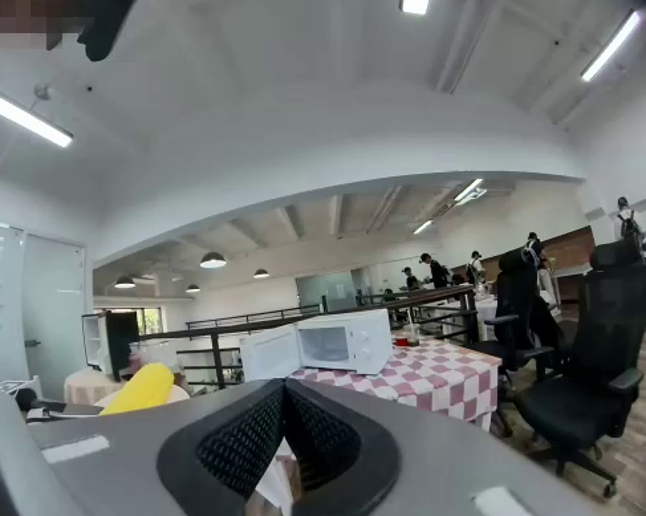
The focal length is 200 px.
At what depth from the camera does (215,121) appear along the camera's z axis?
2095mm

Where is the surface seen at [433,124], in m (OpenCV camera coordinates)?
(1.363, -1.607, 2.126)

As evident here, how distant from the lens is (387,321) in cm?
103.6

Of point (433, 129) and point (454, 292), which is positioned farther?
point (433, 129)

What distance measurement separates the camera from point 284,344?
0.93 m

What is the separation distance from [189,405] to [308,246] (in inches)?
238.17

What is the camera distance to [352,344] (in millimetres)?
851

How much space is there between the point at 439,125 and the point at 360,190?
4.545 feet

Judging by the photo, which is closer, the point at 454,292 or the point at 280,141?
the point at 454,292

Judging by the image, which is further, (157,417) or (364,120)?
(364,120)

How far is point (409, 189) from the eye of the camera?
467.0 centimetres

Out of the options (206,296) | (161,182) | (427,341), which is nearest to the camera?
(427,341)

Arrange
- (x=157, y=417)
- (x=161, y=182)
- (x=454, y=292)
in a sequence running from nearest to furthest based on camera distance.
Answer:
(x=157, y=417), (x=454, y=292), (x=161, y=182)

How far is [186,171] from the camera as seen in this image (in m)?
2.01

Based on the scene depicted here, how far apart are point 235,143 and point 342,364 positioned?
8.057 ft

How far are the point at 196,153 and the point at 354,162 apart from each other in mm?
1872

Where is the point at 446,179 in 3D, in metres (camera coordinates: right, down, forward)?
(1.394, -0.881, 2.093)

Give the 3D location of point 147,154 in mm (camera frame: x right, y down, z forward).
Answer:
(-2396, -1567, 2051)

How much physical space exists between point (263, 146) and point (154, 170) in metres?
1.56

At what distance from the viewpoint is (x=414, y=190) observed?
473.0 centimetres

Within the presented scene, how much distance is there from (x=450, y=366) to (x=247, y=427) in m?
0.93

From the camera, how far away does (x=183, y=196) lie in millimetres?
1951

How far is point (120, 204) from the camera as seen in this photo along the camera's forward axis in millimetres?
1969
